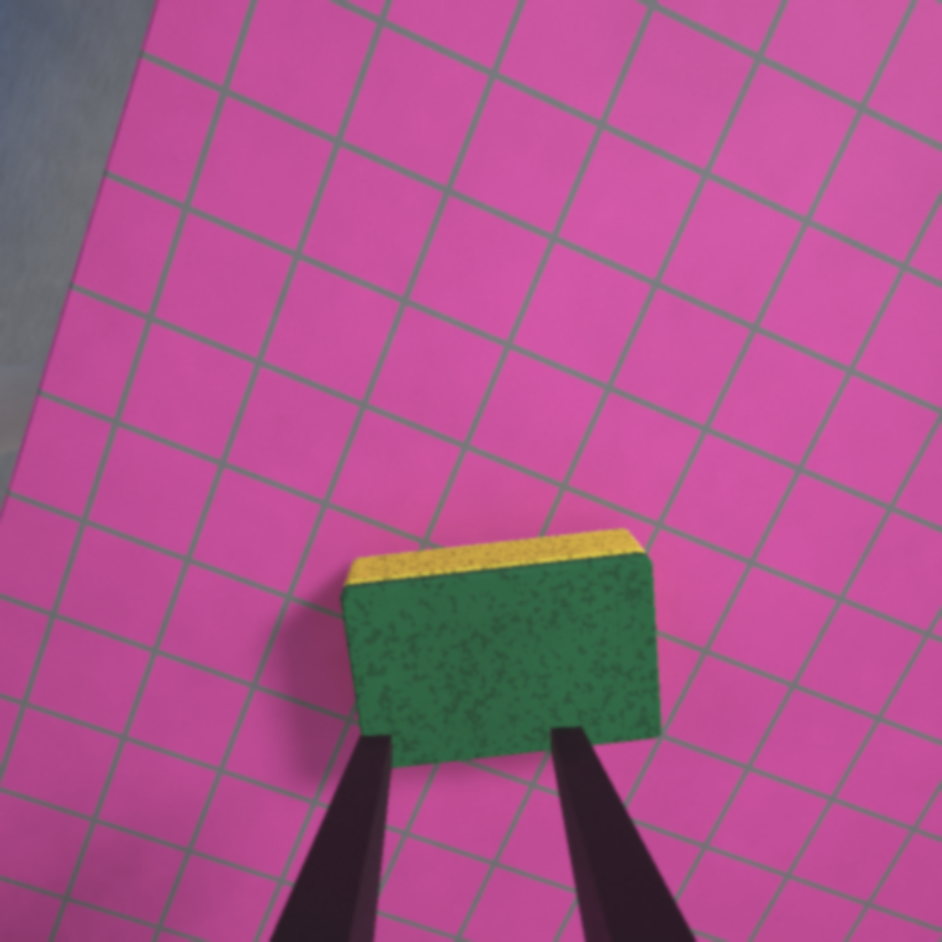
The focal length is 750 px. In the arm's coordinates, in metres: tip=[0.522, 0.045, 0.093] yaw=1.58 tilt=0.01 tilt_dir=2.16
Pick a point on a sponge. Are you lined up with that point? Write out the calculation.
Sponge: at (503, 646)
Where the gripper would land: (462, 599)
Gap right in the image: about 0.012 m
Gap up in the image: about -0.016 m
Image right, in the arm's axes = (cos(yaw), sin(yaw)) = (cos(1.58), sin(1.58)) = (-0.009, 1.000)
Image up, in the arm's axes = (-sin(yaw), cos(yaw)) = (-1.000, -0.009)
Move = gap right * image right + gap up * image up = 0.012 * (-0.009, 1.000) + (-0.016) * (-1.000, -0.009) = (0.016, 0.012) m
Goal = tip + move = (0.522, 0.045) + (0.016, 0.012) = (0.538, 0.057) m
Length of the move = sqrt(0.016^2 + 0.012^2) = 0.02000 m
Lined up (within 0.02 m)? 0.02000 >= 0.02, so no
